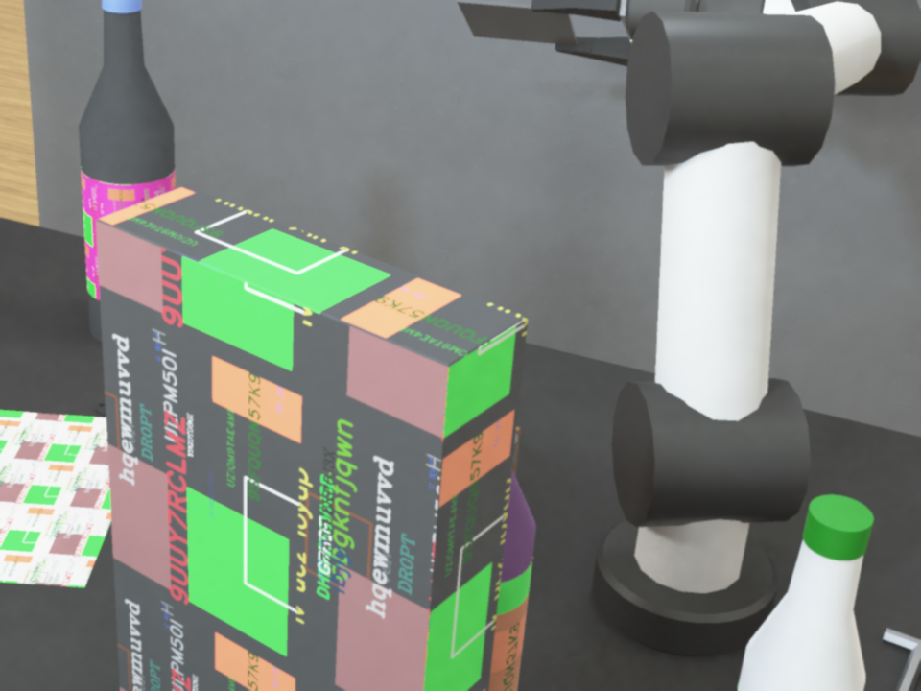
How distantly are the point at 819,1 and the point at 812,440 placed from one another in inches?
14.62

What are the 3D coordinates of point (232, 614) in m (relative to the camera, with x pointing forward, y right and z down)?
(0.742, -0.116, 0.137)

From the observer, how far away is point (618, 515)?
1082mm

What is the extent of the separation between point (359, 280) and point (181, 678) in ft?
0.885

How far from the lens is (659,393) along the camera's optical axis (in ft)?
2.986

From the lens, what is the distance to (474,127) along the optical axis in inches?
63.86

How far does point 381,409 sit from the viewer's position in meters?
0.625

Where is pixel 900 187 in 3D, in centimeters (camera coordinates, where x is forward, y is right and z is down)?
(148.3, 44.6, -16.0)

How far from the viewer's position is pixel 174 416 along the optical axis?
0.712 meters

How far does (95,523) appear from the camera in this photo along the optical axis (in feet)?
3.369

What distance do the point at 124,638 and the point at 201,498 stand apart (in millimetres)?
137

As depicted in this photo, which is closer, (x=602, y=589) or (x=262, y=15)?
(x=602, y=589)

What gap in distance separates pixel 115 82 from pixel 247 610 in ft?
1.867

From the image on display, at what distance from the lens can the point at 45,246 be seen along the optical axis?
1.412 meters

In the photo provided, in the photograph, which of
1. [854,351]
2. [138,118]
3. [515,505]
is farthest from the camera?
[854,351]

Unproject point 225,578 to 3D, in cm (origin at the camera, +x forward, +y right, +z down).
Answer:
(73.4, -11.8, 11.7)

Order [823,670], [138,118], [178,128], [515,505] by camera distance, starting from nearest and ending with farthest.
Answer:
1. [823,670]
2. [515,505]
3. [138,118]
4. [178,128]

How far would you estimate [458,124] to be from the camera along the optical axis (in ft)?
5.339

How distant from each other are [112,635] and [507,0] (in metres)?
0.870

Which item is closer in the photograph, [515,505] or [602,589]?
[515,505]

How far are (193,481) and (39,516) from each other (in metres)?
0.353

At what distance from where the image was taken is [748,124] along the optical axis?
33.84 inches
